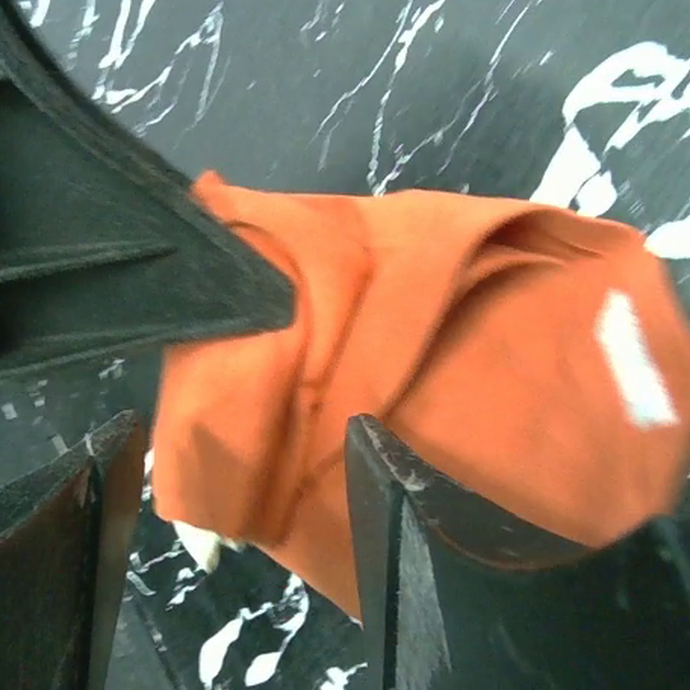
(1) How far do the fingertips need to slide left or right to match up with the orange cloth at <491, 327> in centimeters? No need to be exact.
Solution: 6 centimeters to the right.
